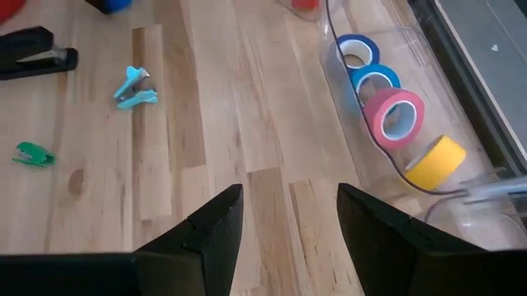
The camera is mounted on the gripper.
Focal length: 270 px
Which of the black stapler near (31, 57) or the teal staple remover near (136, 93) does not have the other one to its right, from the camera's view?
the teal staple remover

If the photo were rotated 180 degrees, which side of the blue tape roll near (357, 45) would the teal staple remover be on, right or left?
right

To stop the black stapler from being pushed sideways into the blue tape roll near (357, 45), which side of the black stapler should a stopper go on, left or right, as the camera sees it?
right

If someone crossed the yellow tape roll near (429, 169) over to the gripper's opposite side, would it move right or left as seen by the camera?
left

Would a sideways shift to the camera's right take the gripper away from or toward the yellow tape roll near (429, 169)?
toward

